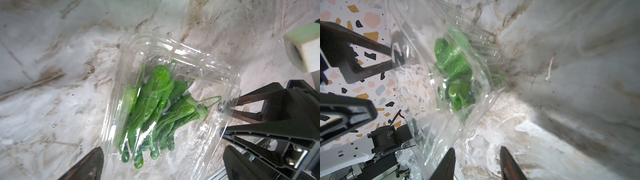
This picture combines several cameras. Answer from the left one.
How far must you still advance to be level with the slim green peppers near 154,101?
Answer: ~1.8 in.
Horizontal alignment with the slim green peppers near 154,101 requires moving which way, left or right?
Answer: Left.
